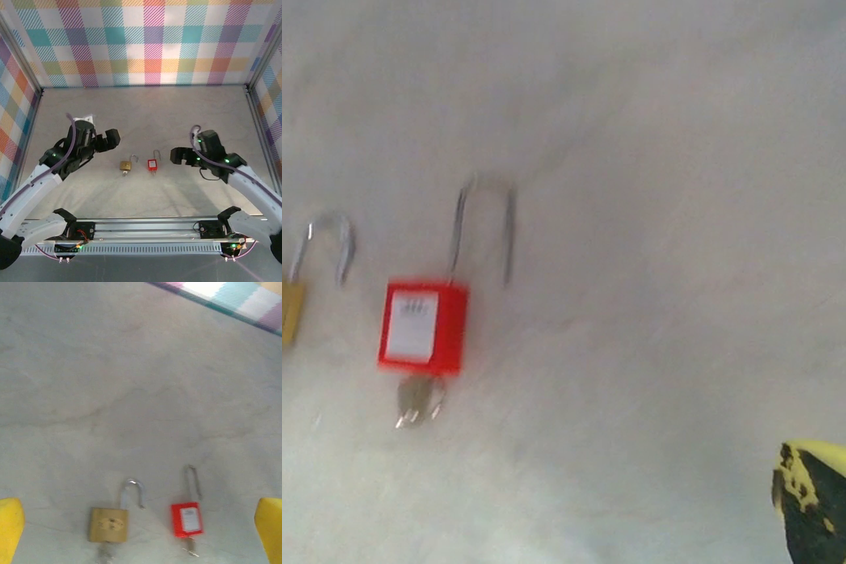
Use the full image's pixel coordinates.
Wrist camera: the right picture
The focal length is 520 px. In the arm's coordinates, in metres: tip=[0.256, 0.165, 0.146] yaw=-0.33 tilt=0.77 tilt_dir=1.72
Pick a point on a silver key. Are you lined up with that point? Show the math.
Silver key: pixel (416, 402)
Going straight down, the gripper lands at: (650, 417)
Gap right in the picture ~ -0.119 m
Gap up in the picture ~ 0.006 m
Picture right, in the arm's axes = (cos(yaw), sin(yaw)) = (cos(-0.33), sin(-0.33)) = (0.946, -0.324)
Picture up, in the arm's axes = (-sin(yaw), cos(yaw)) = (0.324, 0.946)
Move = gap right * picture right + gap up * picture up = -0.119 * (0.946, -0.324) + 0.006 * (0.324, 0.946) = (-0.111, 0.044) m
Goal = tip + move = (0.256, 0.165) + (-0.111, 0.044) = (0.145, 0.209) m
Distance to move = sqrt((-0.111)**2 + 0.044**2) = 0.119 m
Lined up (within 0.02 m)? 0.119 >= 0.02, so no
